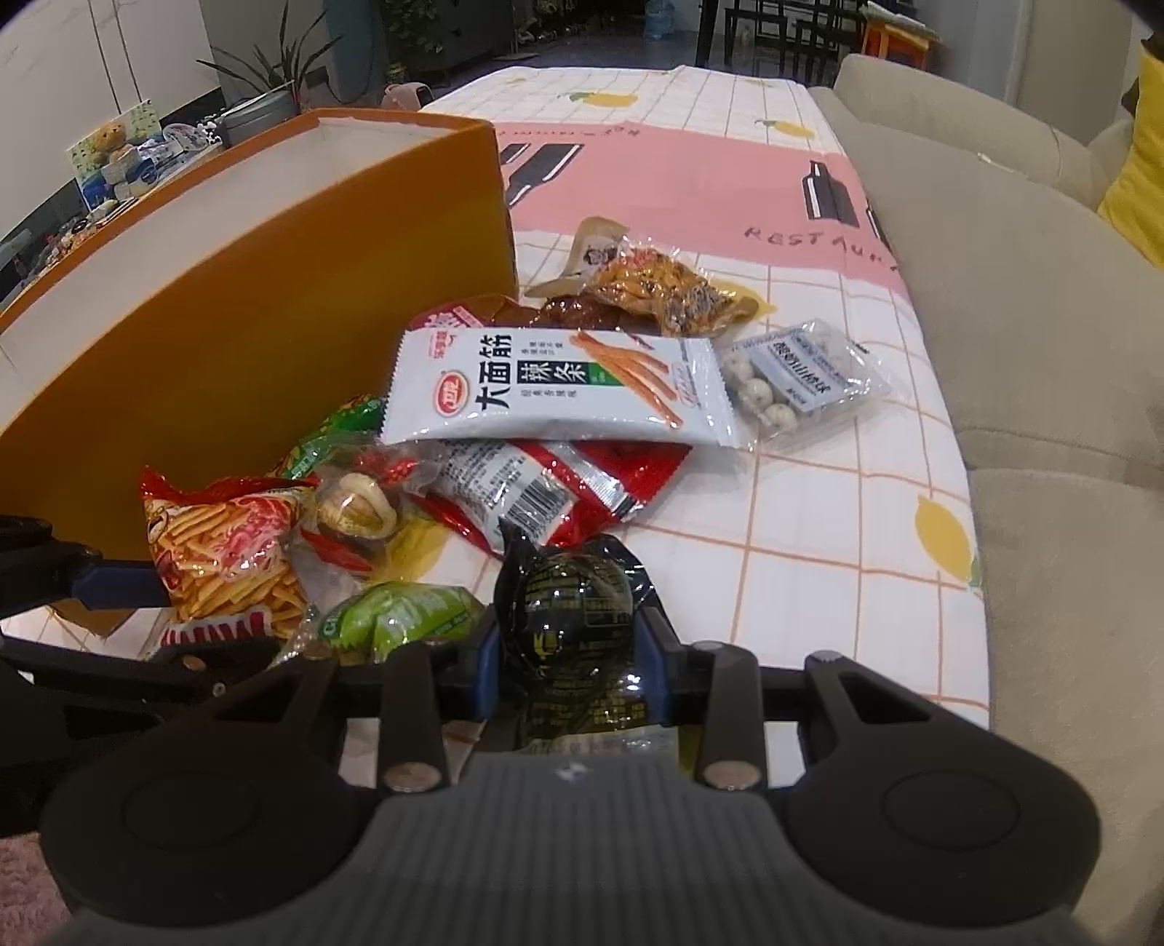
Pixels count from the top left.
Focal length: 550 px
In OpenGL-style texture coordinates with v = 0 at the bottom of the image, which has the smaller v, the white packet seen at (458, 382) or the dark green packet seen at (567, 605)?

the dark green packet

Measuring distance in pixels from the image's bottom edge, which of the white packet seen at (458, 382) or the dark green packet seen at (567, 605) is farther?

the white packet

